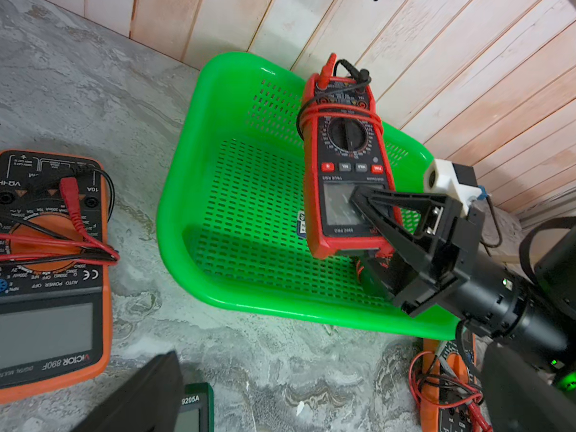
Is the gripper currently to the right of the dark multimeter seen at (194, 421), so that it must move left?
Yes.
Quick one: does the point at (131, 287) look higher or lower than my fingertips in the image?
Higher.
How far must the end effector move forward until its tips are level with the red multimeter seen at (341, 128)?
0.217 m.
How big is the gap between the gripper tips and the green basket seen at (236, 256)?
0.283 m.
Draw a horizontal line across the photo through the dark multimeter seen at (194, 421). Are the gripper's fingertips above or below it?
Above.
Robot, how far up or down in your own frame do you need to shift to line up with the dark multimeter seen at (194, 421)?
Down 0.002 m.
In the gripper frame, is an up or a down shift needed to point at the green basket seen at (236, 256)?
Down.
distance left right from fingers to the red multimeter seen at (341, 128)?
Right 0.009 m.
